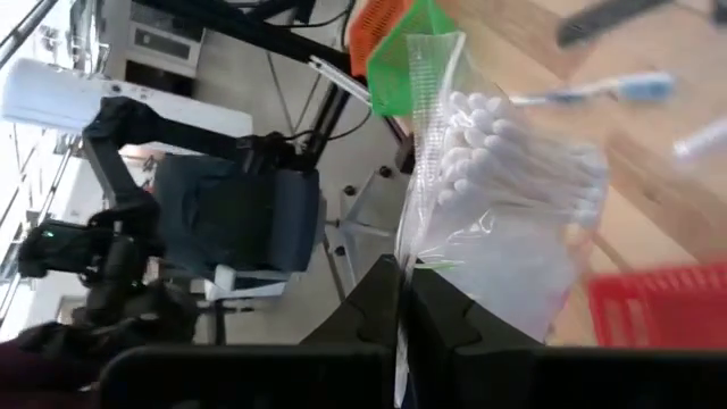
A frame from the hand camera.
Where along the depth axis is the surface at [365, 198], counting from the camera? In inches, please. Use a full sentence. The surface at [365, 198] has a depth from the camera of 84.3 in.
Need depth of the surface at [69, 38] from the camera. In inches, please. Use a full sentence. The distance between the lens and the surface at [69, 38] is 155.7 in.
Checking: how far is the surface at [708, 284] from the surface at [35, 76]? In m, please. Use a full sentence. From the surface at [708, 284] to the surface at [35, 76] it is 4.781 m.
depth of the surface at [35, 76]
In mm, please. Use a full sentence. The surface at [35, 76] is at a depth of 3448 mm.
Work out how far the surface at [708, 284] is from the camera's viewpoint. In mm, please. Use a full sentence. The surface at [708, 284] appears at a camera distance of 244 mm.
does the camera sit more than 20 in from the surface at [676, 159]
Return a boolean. false
